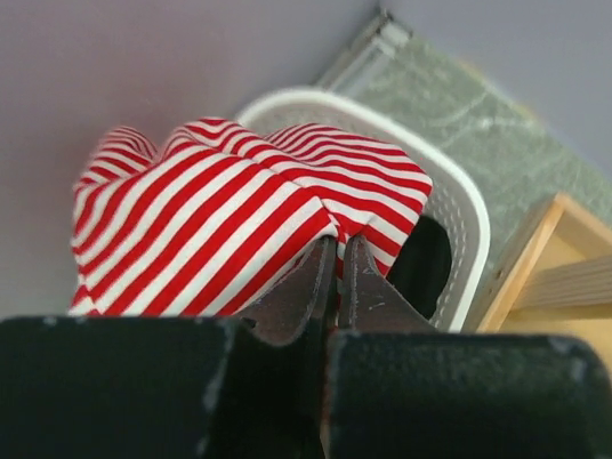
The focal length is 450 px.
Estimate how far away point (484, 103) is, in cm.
53.5
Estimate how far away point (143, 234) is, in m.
0.134
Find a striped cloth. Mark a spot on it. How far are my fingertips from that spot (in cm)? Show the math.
Where the fingertips would meet: pixel (346, 243), depth ≈ 14.9 cm
Striped cloth: pixel (188, 227), depth ≈ 13.4 cm
Ahead = object depth − fingertip depth = 13.4 − 14.9 = -1.5 cm
Right of the fingertips ≈ -4.7 cm
Down from the fingertips ≈ -0.6 cm
Straight-line distance = √(ahead² + right² + down²) = √((-1.5)² + (-4.7)² + (-0.6)²) = 5.0 cm
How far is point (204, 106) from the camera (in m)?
0.337
